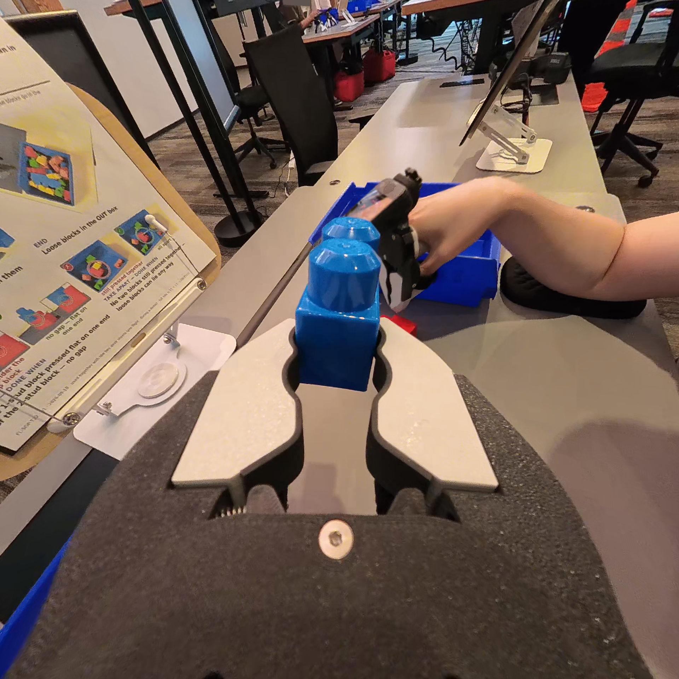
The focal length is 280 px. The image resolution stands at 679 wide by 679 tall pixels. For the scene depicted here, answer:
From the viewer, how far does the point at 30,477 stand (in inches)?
15.04

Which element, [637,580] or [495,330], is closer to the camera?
[637,580]

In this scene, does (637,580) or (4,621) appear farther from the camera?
(4,621)

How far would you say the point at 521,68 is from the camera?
1.244m

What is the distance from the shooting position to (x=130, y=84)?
380.9 cm

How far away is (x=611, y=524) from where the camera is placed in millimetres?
269

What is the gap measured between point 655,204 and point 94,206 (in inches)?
100.39

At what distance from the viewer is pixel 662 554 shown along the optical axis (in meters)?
0.251

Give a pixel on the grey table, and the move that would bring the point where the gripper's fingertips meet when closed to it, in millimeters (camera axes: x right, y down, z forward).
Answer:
(514,386), offset (227, 68, 223)

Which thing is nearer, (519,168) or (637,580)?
(637,580)

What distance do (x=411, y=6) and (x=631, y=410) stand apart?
1.886 metres

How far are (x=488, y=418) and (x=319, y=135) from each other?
1.602m

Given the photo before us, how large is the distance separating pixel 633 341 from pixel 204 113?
273.3 centimetres

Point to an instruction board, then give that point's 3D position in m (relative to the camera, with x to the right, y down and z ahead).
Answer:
[73, 275], at (-0.260, -0.062, 0.278)

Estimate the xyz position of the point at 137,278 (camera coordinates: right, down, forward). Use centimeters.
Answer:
(-22.8, -6.9, 32.0)

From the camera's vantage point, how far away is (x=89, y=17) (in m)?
3.285

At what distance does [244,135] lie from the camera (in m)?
3.666

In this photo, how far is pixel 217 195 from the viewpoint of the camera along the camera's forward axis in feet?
8.650

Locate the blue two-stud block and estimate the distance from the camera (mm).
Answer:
(337,323), 105 mm

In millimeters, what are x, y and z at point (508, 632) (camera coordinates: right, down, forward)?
(24, 41, 40)
